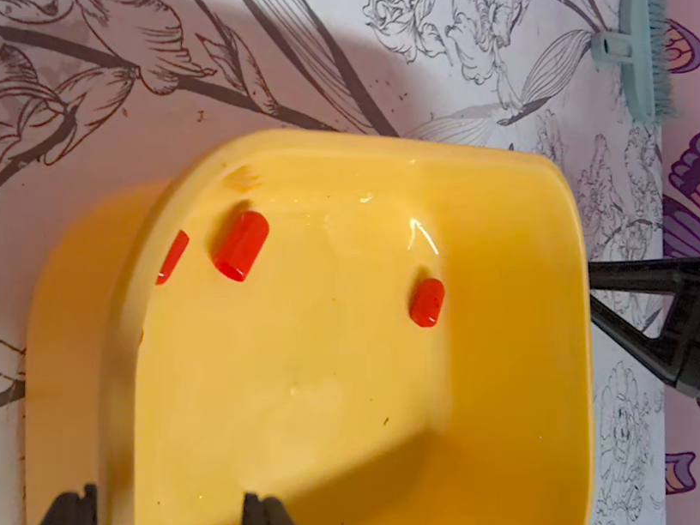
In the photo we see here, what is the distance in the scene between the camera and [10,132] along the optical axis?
135mm

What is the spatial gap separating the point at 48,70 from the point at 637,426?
600 mm

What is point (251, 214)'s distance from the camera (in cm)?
19.4

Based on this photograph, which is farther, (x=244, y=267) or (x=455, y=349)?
(x=455, y=349)

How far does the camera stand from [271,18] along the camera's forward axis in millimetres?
218

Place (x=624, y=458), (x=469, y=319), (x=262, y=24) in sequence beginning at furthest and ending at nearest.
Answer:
(x=624, y=458) → (x=469, y=319) → (x=262, y=24)

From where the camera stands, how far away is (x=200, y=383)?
18.8 centimetres

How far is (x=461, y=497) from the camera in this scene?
295 millimetres

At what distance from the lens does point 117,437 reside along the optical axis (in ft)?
0.314

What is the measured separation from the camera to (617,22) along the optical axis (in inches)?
23.04

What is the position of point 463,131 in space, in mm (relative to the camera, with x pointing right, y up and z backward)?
(58, 70, -349)

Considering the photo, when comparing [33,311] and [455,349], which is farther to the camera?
[455,349]

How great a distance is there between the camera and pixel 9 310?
138 mm

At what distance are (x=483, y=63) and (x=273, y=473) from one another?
25.7cm

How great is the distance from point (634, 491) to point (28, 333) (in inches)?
23.04

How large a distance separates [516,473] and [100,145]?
0.740ft

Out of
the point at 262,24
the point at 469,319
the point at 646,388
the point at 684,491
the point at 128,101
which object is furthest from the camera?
the point at 684,491

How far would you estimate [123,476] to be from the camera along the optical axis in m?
0.097

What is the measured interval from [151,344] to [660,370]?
12.58 inches

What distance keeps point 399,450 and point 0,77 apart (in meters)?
0.227

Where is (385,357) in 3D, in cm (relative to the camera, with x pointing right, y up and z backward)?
(1.1, -3.8, -27.4)

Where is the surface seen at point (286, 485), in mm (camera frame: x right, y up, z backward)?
(-26, -77, -226)

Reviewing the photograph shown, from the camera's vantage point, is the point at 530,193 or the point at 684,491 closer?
the point at 530,193
